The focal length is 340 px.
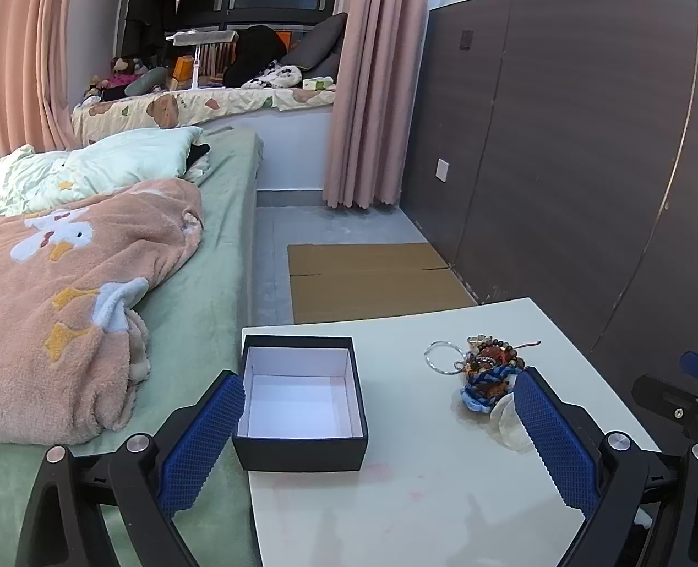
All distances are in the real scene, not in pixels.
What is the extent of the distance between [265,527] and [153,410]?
167 mm

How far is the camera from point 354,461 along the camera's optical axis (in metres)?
0.257

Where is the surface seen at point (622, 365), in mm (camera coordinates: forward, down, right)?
(607, 206, 659)

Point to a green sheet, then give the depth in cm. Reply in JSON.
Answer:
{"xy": [201, 266], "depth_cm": 52.5}

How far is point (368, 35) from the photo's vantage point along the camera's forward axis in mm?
1284

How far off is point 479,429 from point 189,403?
0.991ft

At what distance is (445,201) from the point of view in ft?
4.774

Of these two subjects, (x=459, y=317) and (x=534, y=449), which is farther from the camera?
(x=459, y=317)

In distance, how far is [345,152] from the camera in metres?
1.619

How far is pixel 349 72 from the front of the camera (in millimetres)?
1379

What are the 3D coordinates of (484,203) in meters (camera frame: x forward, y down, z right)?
(1.167, -0.299, 0.502)

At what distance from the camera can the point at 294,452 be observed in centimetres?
23.9

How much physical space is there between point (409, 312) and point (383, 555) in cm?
100.3

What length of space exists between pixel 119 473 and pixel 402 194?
1.993m

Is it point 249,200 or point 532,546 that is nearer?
point 532,546

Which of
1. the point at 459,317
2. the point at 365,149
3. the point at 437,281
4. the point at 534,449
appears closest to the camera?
the point at 534,449

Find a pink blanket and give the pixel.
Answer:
[47,310]

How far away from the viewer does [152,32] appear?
138.4 centimetres

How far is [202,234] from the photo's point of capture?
609 mm
